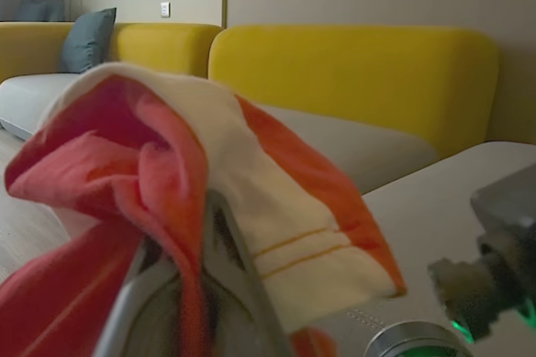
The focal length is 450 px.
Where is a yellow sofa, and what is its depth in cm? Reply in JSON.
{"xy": [357, 69], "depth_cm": 148.6}
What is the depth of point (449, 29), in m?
1.34
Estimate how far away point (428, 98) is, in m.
1.33
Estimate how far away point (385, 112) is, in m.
1.42
